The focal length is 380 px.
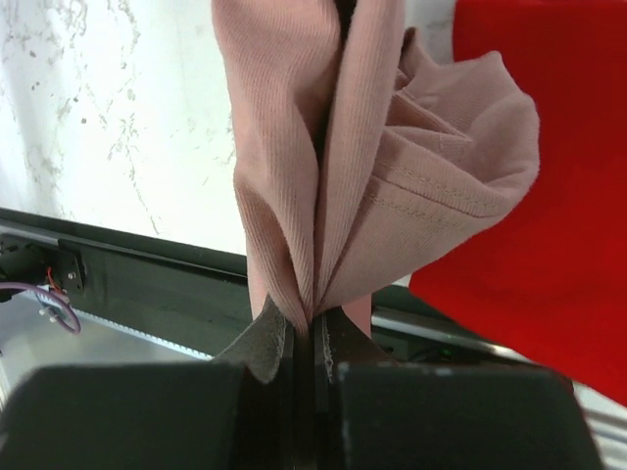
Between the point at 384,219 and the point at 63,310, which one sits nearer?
the point at 384,219

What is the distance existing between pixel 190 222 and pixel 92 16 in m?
0.243

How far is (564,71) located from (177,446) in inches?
9.62

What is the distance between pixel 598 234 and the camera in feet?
0.704

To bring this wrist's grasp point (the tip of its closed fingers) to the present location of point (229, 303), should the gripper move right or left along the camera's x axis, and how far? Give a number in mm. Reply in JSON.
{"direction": "left", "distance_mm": 95}

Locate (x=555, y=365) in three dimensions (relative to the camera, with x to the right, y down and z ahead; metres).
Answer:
(0.153, 0.081, 0.237)

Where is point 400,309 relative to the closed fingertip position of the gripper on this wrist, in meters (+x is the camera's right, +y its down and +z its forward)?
(0.086, 0.050, 0.215)

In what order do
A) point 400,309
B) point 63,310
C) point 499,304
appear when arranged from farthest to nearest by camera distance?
point 63,310 > point 400,309 > point 499,304

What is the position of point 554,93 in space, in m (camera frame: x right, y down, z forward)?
(0.131, -0.077, 0.205)

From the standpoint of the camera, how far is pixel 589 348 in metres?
0.225

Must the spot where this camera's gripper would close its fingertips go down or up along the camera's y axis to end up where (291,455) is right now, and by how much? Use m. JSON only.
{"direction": "down", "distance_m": 0.023}

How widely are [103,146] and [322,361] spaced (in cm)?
48.6

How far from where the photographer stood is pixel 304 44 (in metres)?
0.093

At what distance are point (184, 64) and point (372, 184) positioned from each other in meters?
0.344

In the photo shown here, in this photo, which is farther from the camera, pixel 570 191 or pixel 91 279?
pixel 91 279

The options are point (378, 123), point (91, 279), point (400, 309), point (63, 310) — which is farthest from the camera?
point (63, 310)

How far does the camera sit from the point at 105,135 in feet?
1.502

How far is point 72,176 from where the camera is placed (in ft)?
1.672

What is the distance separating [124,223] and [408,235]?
46.8cm

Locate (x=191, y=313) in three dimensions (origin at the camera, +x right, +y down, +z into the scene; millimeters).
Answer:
(-153, 99, 486)

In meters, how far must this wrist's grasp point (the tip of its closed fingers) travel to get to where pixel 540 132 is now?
0.168

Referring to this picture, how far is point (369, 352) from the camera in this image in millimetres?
81

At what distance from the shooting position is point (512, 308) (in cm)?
25.3

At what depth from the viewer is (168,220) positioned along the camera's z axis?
1.498 feet

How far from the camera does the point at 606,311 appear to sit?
0.219m

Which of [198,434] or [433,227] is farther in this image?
[433,227]

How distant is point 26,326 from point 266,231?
0.825 metres
